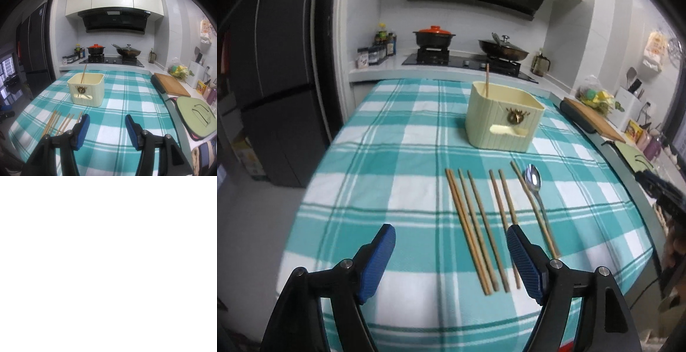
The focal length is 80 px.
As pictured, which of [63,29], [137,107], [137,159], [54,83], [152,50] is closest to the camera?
[137,159]

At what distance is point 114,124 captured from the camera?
0.315m

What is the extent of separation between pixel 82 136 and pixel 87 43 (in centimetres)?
143.3

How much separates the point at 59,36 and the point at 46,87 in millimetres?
742

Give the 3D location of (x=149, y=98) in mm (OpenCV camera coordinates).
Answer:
(251, 30, 444)

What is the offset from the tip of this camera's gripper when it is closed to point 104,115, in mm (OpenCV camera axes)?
(-10, 57, 226)

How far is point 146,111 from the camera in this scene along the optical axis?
365 millimetres

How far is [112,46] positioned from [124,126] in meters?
1.217

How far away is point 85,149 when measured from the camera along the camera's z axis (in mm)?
222

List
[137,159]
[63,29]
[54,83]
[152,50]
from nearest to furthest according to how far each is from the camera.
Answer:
1. [137,159]
2. [54,83]
3. [63,29]
4. [152,50]

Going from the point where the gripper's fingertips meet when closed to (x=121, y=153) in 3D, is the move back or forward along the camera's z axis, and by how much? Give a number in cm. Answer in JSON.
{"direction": "forward", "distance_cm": 8.3}

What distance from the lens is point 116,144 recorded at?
0.243 meters

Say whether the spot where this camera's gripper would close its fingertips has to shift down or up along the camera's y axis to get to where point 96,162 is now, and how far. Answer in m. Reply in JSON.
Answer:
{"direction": "down", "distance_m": 0.170}

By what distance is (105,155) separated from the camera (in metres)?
0.209

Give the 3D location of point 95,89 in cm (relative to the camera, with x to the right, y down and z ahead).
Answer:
(-4.6, -1.5, 34.1)

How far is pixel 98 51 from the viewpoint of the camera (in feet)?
3.082

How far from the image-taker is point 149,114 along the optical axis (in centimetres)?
34.6

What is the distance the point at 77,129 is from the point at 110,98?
37.8 centimetres

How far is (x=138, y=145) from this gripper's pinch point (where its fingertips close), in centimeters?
7.4

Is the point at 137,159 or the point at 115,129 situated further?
the point at 115,129

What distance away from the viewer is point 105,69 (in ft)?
2.627

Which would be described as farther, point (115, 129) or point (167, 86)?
point (167, 86)

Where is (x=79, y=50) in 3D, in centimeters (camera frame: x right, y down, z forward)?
(-43.4, -68.4, 112.5)

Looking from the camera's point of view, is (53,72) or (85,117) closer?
(85,117)

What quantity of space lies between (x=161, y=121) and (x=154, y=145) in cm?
33.6

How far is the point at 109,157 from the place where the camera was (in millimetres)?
204

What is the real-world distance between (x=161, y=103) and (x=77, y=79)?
0.495 metres
